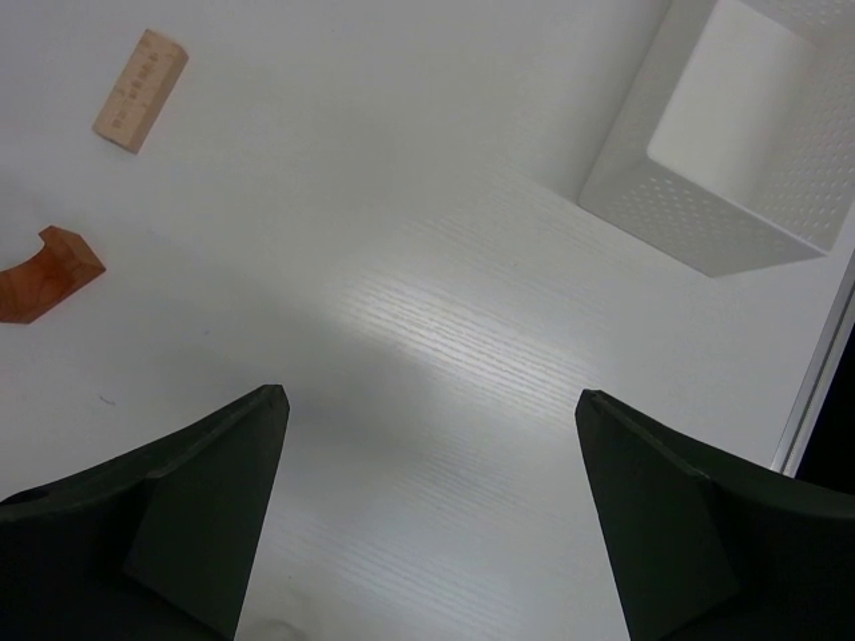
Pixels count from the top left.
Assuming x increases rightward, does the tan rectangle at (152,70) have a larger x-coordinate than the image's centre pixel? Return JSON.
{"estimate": "no"}

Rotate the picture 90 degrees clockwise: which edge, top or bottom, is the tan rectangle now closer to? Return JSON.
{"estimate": "top"}

